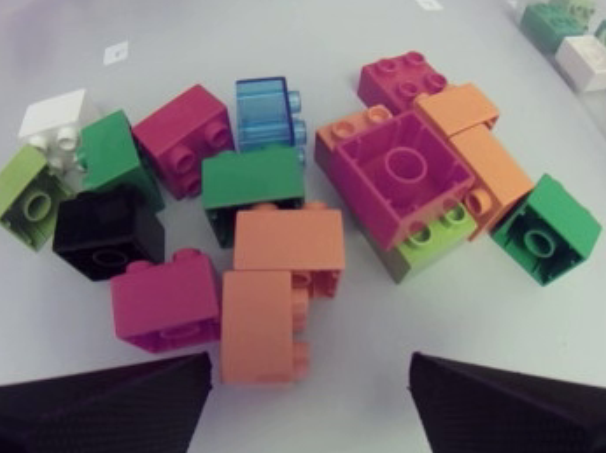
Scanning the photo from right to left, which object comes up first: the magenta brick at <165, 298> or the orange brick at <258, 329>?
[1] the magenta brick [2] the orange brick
[2] the orange brick
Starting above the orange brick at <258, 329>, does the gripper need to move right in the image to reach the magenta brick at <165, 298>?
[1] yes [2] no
[2] no
